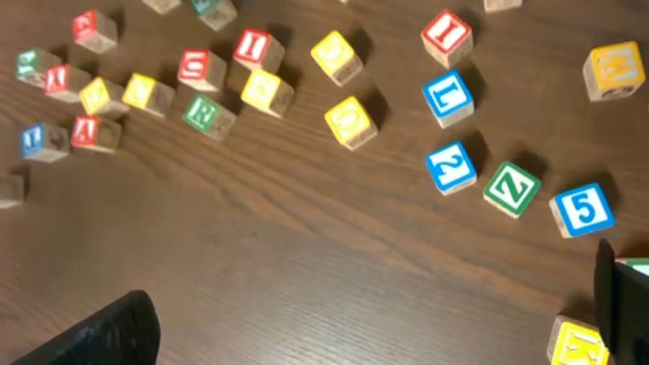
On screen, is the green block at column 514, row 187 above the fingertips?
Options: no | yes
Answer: yes
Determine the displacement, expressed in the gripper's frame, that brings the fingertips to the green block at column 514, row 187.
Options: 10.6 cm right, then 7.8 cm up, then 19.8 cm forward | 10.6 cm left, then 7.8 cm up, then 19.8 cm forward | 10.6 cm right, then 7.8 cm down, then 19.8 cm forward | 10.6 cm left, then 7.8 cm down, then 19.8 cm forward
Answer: 10.6 cm right, then 7.8 cm down, then 19.8 cm forward
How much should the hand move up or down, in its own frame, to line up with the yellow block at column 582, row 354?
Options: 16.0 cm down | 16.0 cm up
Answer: 16.0 cm down
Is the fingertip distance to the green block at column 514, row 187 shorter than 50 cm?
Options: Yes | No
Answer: Yes
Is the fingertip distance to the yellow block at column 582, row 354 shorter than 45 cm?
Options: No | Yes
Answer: Yes
